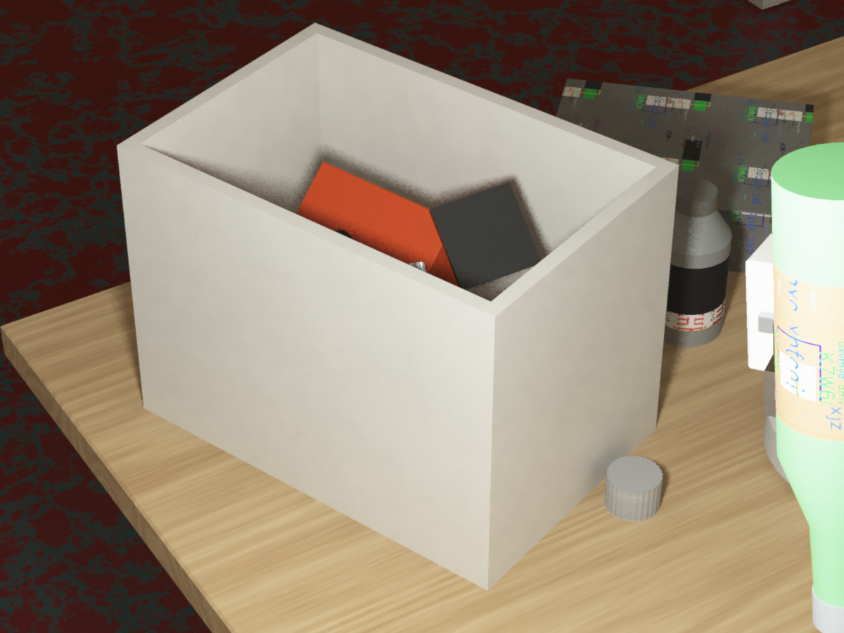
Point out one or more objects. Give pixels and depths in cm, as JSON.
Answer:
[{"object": "tile", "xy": [484, 236], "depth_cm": 136.6}, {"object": "cap", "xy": [633, 488], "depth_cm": 139.9}]

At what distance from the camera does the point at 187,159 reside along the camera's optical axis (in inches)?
55.89

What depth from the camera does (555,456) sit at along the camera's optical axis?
1.367m

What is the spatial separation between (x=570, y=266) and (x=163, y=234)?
280mm

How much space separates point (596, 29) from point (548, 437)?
7.790 ft

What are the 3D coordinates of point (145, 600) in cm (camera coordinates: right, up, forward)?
(-33.1, -34.0, 255.2)

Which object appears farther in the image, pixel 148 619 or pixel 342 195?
pixel 148 619

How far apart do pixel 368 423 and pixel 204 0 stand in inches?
97.45

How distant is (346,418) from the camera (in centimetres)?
136.3

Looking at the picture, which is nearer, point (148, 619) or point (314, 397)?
point (314, 397)

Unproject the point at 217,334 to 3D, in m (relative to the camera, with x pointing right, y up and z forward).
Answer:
(-0.135, -0.012, 1.405)

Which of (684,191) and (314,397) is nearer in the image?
(314,397)

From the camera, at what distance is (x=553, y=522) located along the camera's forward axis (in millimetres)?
1404

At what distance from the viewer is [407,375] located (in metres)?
1.302

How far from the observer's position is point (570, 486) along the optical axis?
55.30 inches

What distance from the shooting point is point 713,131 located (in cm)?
168.8

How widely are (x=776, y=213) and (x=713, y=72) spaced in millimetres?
2673

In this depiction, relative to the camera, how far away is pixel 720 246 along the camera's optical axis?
4.970ft
